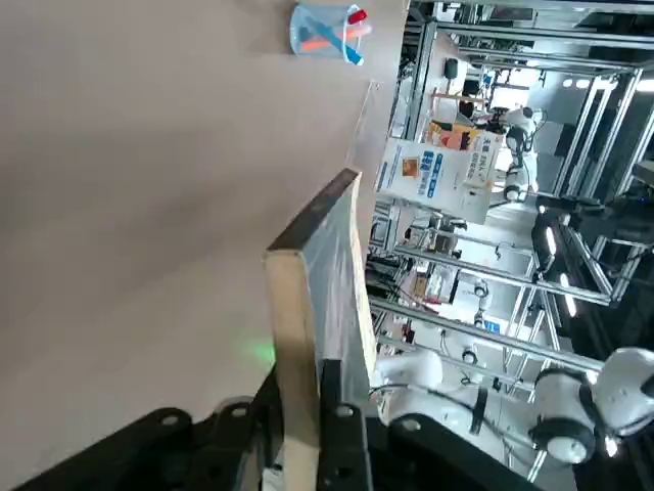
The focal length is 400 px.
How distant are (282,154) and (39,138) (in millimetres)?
454

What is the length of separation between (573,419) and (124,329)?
33.01 inches

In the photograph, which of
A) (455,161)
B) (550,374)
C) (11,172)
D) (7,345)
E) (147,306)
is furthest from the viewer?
(455,161)

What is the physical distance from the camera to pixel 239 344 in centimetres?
77.7

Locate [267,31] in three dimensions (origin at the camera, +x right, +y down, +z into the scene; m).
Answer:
(-0.094, -0.337, 0.603)

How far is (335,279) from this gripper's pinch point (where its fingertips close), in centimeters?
4.4

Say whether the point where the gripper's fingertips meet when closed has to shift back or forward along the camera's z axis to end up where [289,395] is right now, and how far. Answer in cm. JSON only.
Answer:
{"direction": "back", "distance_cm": 2.9}

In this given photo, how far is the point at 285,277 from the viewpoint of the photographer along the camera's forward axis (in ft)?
0.39

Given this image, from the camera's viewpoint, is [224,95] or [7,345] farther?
[224,95]

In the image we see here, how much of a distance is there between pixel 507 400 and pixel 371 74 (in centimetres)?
93.3

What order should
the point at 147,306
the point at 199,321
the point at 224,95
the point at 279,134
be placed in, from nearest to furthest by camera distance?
the point at 147,306 < the point at 224,95 < the point at 199,321 < the point at 279,134

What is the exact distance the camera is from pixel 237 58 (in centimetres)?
55.4

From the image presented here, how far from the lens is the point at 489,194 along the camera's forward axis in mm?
1125

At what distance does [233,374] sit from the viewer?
2.577ft

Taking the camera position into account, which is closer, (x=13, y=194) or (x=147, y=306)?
(x=13, y=194)

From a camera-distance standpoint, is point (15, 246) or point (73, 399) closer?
point (15, 246)

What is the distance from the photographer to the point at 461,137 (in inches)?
45.71

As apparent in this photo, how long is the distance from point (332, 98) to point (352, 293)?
0.79 meters

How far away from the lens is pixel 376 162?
4.726 feet

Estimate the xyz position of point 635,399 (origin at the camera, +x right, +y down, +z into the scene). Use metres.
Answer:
(0.570, 0.276, 0.732)

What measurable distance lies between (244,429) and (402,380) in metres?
0.93

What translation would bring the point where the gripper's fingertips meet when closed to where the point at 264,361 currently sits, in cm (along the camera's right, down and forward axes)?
(-14.1, 20.5, 76.1)

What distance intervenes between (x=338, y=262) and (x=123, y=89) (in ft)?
1.12

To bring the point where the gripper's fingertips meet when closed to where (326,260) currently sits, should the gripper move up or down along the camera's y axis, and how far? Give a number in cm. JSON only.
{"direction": "up", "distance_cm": 4.7}

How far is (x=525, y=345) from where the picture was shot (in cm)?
159.2

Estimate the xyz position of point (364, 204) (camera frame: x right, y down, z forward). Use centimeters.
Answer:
(12.5, -16.6, 140.6)

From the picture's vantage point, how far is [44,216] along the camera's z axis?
1.159 ft
